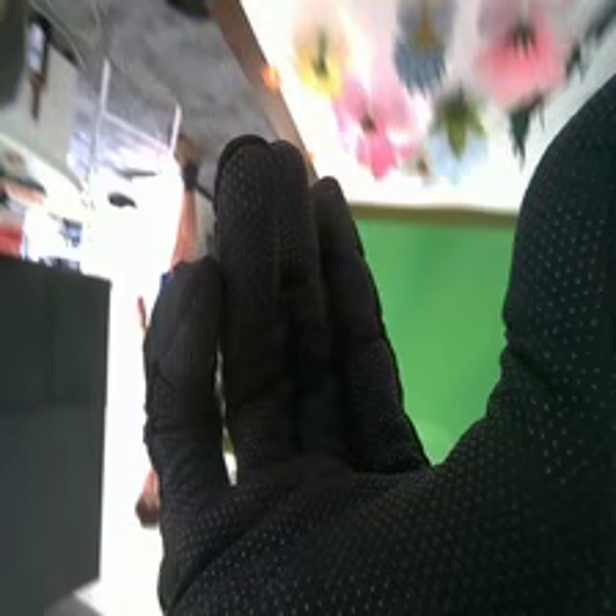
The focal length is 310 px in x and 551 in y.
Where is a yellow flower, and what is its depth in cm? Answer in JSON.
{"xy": [320, 59], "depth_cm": 23.3}
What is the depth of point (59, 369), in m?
0.572
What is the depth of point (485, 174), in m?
0.326
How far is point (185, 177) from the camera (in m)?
2.834
